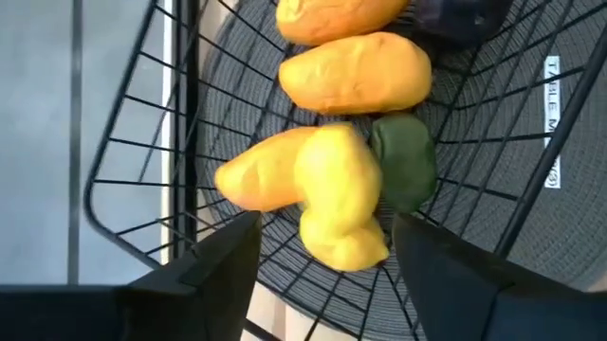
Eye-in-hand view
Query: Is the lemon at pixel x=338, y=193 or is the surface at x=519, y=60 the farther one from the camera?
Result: surface at x=519, y=60
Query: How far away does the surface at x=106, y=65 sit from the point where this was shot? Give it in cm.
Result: 141.5
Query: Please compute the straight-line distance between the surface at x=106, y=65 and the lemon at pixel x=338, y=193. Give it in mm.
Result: 1633
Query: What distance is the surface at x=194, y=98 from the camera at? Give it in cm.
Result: 30.7
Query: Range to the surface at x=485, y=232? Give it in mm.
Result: 233
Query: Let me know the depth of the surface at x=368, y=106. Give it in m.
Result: 0.205
